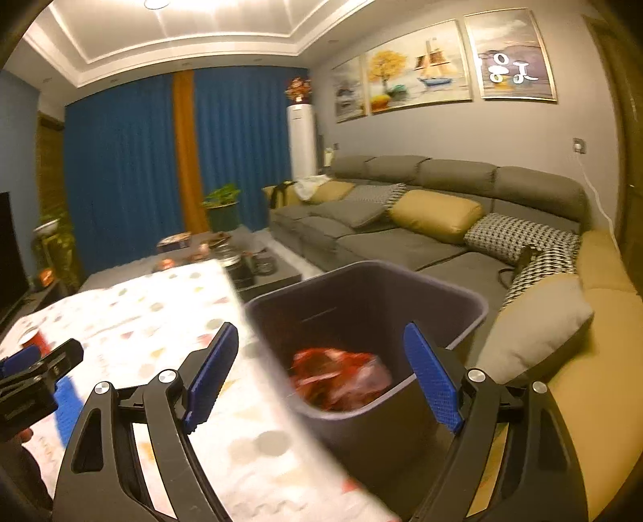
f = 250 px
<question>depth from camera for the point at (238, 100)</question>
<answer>about 270.2 centimeters</answer>
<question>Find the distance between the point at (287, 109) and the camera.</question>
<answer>about 295.5 centimeters</answer>
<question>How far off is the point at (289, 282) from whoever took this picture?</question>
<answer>about 106.3 centimeters</answer>
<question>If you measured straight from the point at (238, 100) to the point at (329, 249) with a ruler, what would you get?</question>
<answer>about 258.7 centimeters</answer>
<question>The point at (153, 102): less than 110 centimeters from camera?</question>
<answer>no</answer>
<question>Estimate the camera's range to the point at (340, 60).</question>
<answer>about 234.4 centimeters</answer>
